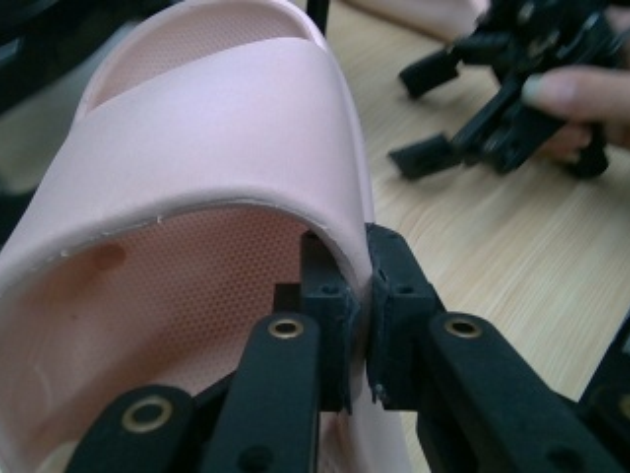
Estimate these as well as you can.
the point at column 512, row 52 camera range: 25.9 centimeters
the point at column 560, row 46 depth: 23.6 centimeters
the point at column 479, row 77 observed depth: 36.8 centimeters
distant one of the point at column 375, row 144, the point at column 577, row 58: the point at column 375, row 144
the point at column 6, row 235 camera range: 21.2 centimeters
